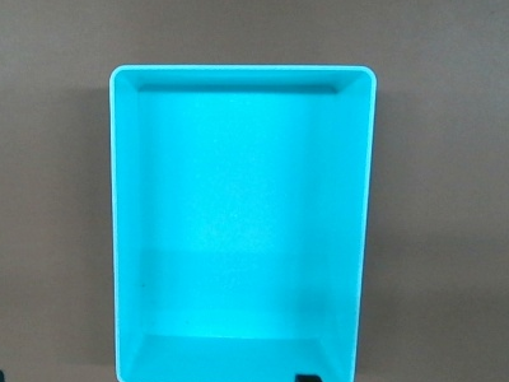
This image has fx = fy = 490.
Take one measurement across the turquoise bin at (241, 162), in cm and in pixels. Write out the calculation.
Real size ≈ 24.3 cm
Opposite edges: (113, 224), (364, 229)
Size in the image = √((364 - 113)² + (229 - 224)²) = 251 px
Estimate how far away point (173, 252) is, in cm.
57.8
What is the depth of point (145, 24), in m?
0.536
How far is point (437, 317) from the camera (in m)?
0.577
